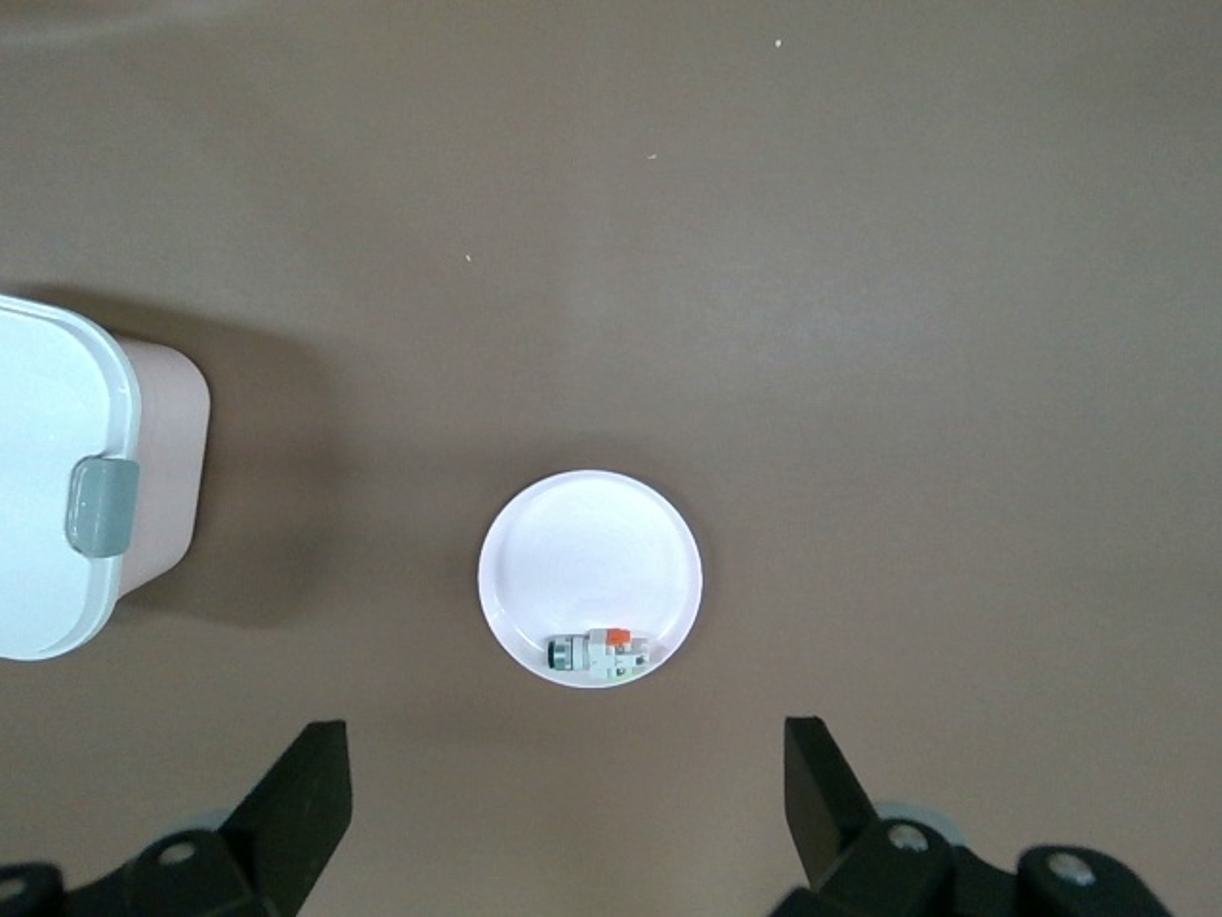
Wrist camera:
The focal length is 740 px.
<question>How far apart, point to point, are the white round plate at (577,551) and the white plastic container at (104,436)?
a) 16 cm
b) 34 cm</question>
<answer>b)</answer>
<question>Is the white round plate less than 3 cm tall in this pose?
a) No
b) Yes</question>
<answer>b)</answer>
